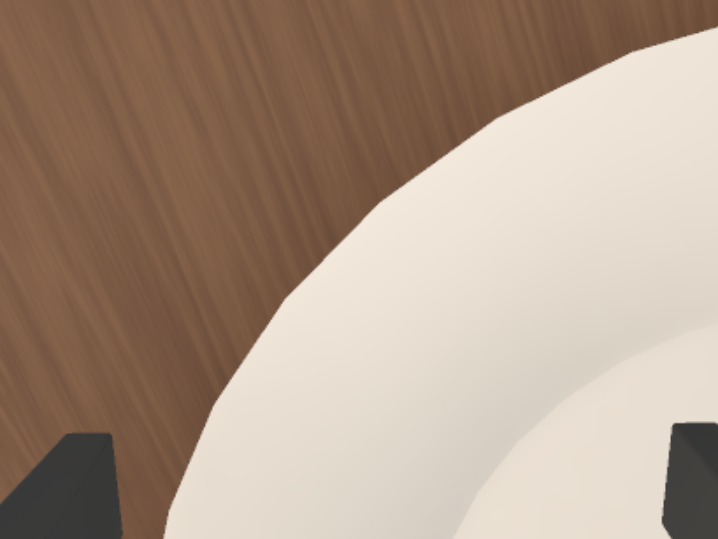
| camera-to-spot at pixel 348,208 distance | 122 mm. |
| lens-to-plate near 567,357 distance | 123 mm. |
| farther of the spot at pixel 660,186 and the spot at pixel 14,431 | The spot at pixel 14,431. |
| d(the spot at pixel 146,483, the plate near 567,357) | 76 mm. |
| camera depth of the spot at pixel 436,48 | 115 mm. |
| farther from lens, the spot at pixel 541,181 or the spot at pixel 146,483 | The spot at pixel 146,483. |
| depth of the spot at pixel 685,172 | 108 mm. |
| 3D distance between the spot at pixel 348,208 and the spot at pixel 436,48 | 28 mm. |
